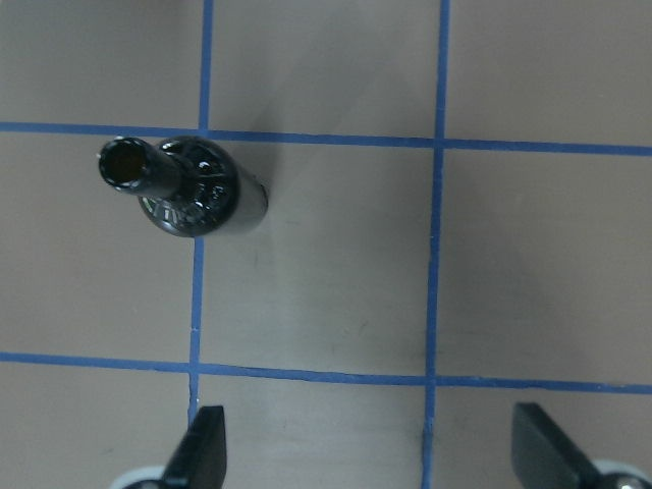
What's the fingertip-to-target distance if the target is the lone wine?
Distance from the claw tips to the lone wine is estimated at 20.3 cm.
